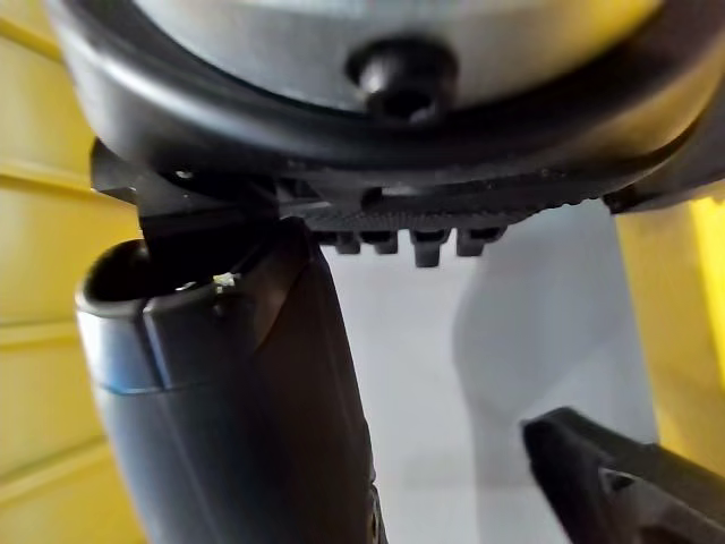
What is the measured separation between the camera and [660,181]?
80mm

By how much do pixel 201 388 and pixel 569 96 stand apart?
7.3cm

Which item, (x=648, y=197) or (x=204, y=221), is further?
(x=648, y=197)

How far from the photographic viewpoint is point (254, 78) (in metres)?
0.06

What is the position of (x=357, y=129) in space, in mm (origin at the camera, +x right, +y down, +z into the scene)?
(-2, -27, 62)

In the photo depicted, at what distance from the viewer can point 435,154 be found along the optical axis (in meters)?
0.06

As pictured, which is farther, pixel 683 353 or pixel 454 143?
pixel 683 353

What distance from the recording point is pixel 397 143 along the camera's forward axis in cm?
6.3

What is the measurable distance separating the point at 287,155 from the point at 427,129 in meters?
0.03

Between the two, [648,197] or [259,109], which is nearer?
[259,109]

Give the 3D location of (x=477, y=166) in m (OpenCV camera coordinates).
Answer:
(0.020, -0.021, 0.064)

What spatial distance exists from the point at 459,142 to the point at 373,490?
8.2cm

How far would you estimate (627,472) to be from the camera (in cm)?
6.5

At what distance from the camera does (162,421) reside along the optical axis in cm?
5.1

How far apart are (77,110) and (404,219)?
15.4 cm

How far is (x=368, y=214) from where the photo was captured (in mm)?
73

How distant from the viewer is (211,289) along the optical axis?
0.05m

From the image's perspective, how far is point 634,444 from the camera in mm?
70

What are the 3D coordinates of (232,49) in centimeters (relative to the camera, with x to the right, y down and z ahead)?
(-2.2, -3.7, 5.5)

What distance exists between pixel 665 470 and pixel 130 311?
0.311 ft
